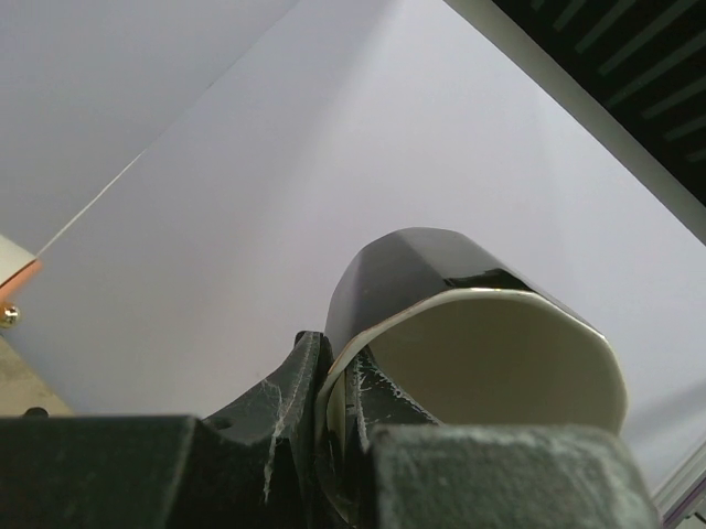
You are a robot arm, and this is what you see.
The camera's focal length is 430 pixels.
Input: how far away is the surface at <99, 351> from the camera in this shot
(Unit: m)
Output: 0.714 m
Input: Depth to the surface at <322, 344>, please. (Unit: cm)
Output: 13.0 cm
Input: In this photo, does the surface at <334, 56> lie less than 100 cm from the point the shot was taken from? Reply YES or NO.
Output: YES
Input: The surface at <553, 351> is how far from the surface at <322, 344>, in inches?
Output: 3.1 in
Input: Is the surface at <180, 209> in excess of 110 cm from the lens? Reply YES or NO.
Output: NO
